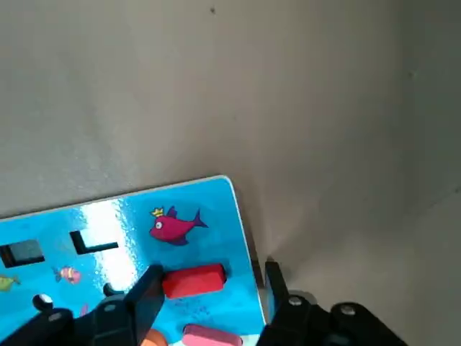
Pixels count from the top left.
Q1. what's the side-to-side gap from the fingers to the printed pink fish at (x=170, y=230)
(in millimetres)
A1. 24 millimetres left to line up with the printed pink fish at (x=170, y=230).

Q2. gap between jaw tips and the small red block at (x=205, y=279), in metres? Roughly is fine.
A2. Something like 0.01 metres.

